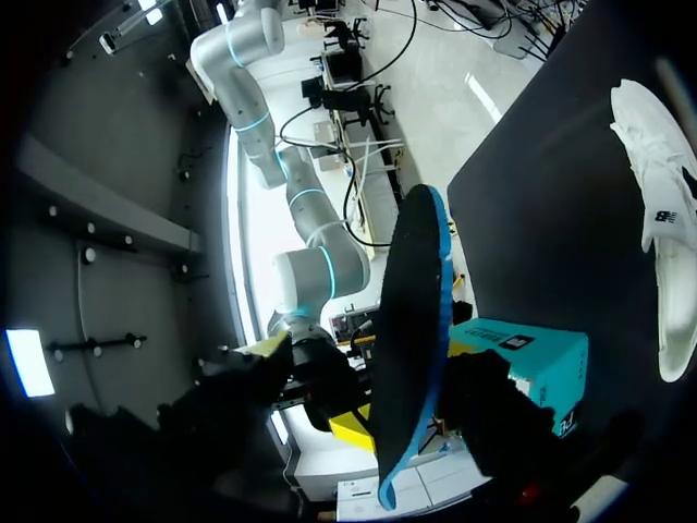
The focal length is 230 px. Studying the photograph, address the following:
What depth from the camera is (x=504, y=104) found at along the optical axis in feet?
2.991

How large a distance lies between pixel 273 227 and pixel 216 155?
1.794m

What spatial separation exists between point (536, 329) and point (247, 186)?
3.821 meters

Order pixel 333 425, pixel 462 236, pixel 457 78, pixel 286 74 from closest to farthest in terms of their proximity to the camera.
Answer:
pixel 333 425 → pixel 462 236 → pixel 457 78 → pixel 286 74

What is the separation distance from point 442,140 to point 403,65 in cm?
112.8

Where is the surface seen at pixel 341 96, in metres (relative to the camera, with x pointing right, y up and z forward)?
(-0.162, 2.092, 2.479)

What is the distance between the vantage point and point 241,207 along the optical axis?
3226 mm

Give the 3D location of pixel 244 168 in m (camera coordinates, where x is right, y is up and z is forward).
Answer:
(-1.836, 1.476, 3.346)

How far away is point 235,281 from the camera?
2787 millimetres

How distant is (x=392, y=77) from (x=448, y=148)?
1462mm

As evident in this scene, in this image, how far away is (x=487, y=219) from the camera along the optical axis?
18.46 inches

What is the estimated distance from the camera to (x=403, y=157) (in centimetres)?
281.8

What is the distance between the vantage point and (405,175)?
294.1 cm

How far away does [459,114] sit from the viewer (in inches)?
55.57

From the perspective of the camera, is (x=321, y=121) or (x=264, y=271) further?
(x=321, y=121)

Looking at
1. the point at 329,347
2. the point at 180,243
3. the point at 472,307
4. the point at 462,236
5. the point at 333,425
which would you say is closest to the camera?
the point at 333,425

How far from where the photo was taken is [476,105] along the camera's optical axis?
45.99 inches

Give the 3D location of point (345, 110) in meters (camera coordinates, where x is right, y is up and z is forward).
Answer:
(-0.108, 1.946, 2.628)

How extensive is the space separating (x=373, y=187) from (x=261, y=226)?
5.782ft

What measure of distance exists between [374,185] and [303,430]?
4090mm

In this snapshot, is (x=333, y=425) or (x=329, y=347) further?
(x=329, y=347)

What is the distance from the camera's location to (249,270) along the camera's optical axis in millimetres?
3092

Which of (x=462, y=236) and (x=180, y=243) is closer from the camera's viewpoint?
(x=462, y=236)
